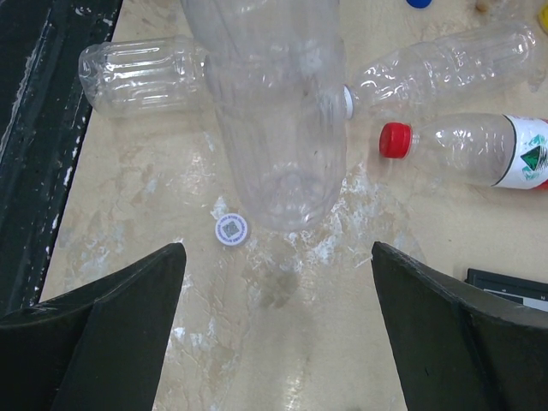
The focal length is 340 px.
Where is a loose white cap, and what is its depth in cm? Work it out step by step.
Position in the image: (229, 229)
Edges: (215, 229), (248, 229)
Size in pixels = 248 - 215 = 33 px
Physical size ≈ 2.9 cm
Depth = focal length × physical size / size in pixels = 340 × 2.9 / 33 = 29.9 cm
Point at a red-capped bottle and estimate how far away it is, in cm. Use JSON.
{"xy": [462, 150], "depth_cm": 29.0}
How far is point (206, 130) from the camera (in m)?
0.328
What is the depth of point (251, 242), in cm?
30.7
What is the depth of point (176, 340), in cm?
28.6
